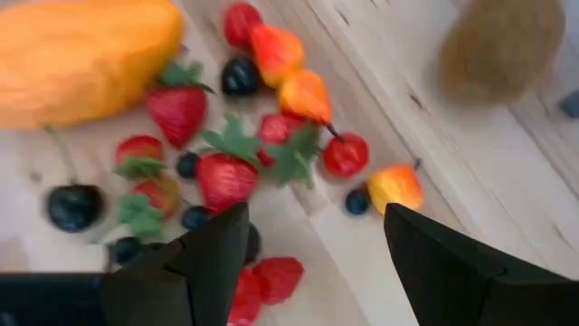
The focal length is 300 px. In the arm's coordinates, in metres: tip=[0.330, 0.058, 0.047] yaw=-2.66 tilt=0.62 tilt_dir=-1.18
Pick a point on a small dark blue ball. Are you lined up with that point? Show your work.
Small dark blue ball: pixel (358, 197)
Going straight down, the gripper lands at: (301, 225)
Gap right in the picture ≈ 0.031 m
Gap up in the picture ≈ 0.016 m
Picture right, in the arm's axes = (cos(yaw), sin(yaw)) = (cos(-2.66), sin(-2.66)) = (-0.886, -0.463)
Picture up, in the arm's axes = (-sin(yaw), cos(yaw)) = (0.463, -0.886)
Move = gap right × picture right + gap up × picture up = 0.031 × (-0.886, -0.463) + 0.016 × (0.463, -0.886) = (-0.020, -0.029) m
New position = tip + move = (0.330, 0.058) + (-0.020, -0.029) = (0.310, 0.029) m
Distance to move = √((-0.020)² + (-0.029)²) = 0.035 m
Lined up (within 0.02 m)? 0.035 ≥ 0.02, so no
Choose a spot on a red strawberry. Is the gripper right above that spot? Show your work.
Red strawberry: pixel (278, 272)
Going straight down, the gripper lands at: (301, 225)
Gap right in the picture ≈ -0.013 m
Gap up in the picture ≈ -0.023 m
Picture right, in the arm's axes = (cos(yaw), sin(yaw)) = (cos(-2.66), sin(-2.66)) = (-0.886, -0.463)
Picture up, in the arm's axes = (-sin(yaw), cos(yaw)) = (0.463, -0.886)
Move = gap right × picture right + gap up × picture up = -0.013 × (-0.886, -0.463) + (-0.023) × (0.463, -0.886) = (0.001, 0.026) m
New position = tip + move = (0.330, 0.058) + (0.001, 0.026) = (0.331, 0.084) m
Distance to move = √(0.001² + 0.026²) = 0.026 m
Lined up (within 0.02 m)? 0.026 ≥ 0.02, so no
